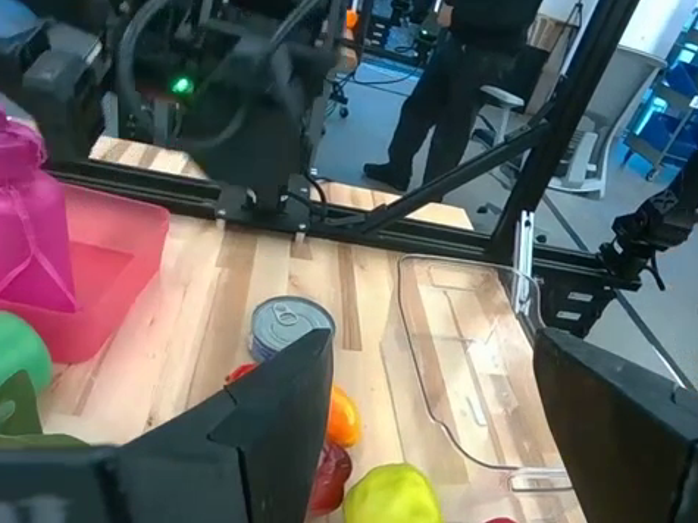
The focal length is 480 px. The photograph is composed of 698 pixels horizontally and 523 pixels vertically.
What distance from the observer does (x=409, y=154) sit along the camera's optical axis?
2.608 m

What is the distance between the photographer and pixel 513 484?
341mm

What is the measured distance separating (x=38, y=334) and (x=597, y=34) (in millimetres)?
655

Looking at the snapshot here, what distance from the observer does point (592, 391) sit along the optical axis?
0.253ft

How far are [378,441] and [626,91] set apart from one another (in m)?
2.309

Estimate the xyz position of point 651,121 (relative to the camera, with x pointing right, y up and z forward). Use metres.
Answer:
(2.896, 1.346, 4.269)

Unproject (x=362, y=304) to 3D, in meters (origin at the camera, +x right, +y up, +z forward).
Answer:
(0.018, -0.054, 0.594)

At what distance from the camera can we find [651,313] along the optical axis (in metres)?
2.403

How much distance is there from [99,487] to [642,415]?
0.218 ft

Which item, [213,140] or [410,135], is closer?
[213,140]

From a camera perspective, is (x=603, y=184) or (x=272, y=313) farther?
(x=603, y=184)

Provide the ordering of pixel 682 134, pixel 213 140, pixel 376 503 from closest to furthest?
pixel 213 140 → pixel 376 503 → pixel 682 134

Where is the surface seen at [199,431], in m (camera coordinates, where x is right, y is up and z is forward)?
(-0.019, -0.022, 0.063)

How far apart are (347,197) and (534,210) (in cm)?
30.3

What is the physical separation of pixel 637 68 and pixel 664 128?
2.699 metres

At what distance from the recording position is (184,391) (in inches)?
17.34

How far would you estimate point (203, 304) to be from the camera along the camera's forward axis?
535 millimetres

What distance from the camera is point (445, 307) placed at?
24.70 inches

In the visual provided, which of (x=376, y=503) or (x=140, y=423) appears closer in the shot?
(x=376, y=503)

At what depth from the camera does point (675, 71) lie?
401.9 cm

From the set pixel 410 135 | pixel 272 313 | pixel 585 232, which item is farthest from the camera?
pixel 585 232

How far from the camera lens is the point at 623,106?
2.158 metres

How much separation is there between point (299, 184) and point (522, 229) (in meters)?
0.332
